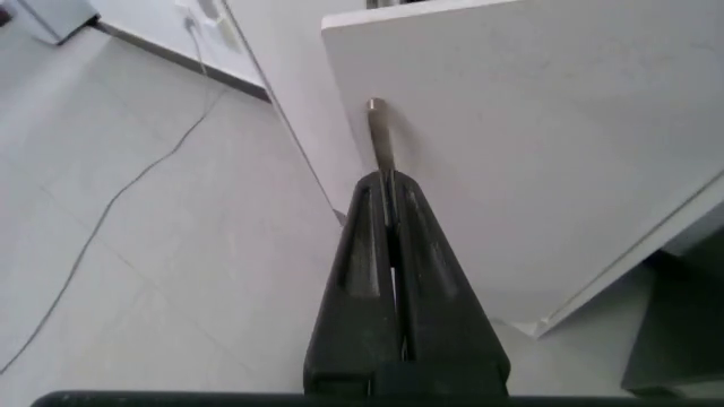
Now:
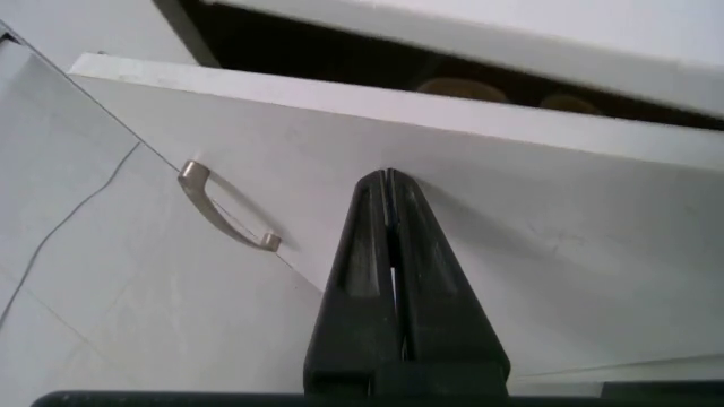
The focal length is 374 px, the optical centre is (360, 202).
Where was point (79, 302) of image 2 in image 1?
[145, 250]
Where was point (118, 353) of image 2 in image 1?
[179, 295]
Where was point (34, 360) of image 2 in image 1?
[105, 297]
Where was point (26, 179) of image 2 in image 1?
[101, 144]
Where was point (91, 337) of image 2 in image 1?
[155, 281]
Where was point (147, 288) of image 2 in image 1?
[207, 241]
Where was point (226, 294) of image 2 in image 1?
[280, 249]
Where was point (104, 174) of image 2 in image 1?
[170, 142]
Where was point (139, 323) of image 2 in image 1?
[199, 271]
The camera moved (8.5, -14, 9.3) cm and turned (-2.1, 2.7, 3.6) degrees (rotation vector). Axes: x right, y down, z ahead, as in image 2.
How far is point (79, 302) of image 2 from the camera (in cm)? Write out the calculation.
Match in image 1: (145, 250)
Lens distortion: small
Corrected for the turn = (145, 250) rotated by (2.1, -2.7, -3.6) degrees = (125, 252)
Disparity in y = 252 - 302 = -50 px
Pixels from centre = 252 - 202 = 50 px
Depth = (focal length * move down - pixels from centre * move ahead) / disparity = (374 * (-14) - 50 * 9.3) / (-50) = (-5236 - 465) / (-50) = -5701 / (-50) = 114.0 cm
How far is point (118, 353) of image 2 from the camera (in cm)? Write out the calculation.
Match in image 1: (179, 295)
Lens distortion: small
Corrected for the turn = (179, 295) rotated by (2.1, -2.7, -3.6) degrees = (164, 294)
Disparity in y = 294 - 353 = -59 px
Pixels from centre = 294 - 202 = 92 px
Depth = (focal length * move down - pixels from centre * move ahead) / disparity = (374 * (-14) - 92 * 9.3) / (-59) = (-5236 - 855.6) / (-59) = -6091.6 / (-59) = 103.2 cm
